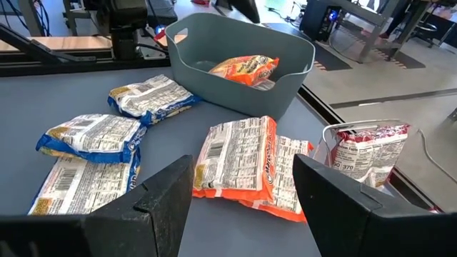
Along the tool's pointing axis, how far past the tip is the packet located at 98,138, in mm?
161 millimetres.

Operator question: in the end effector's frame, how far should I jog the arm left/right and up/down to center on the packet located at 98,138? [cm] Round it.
17 centimetres to the left, 6 centimetres down.

